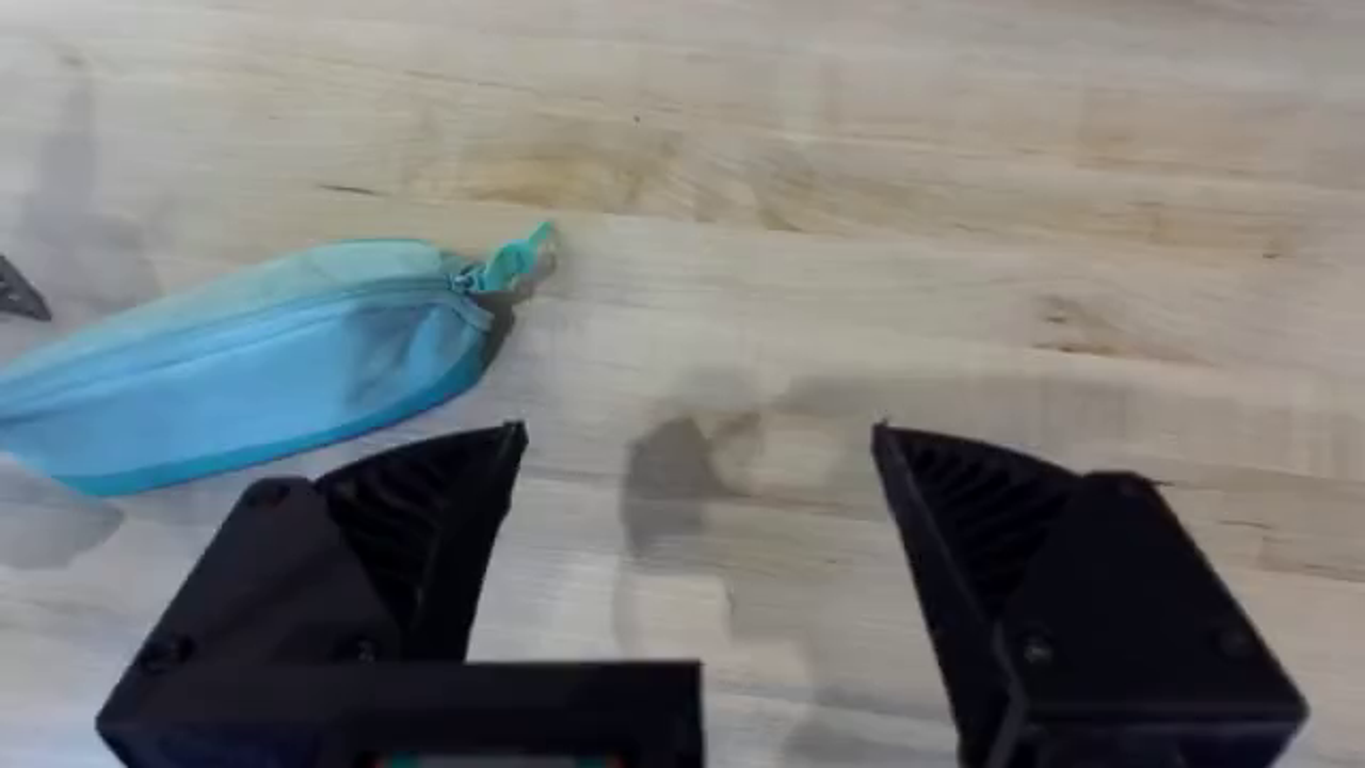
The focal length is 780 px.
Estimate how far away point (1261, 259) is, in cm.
37.2
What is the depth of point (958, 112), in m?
0.388
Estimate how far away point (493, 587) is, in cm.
38.2
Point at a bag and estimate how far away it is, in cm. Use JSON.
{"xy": [267, 363], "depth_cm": 31.8}
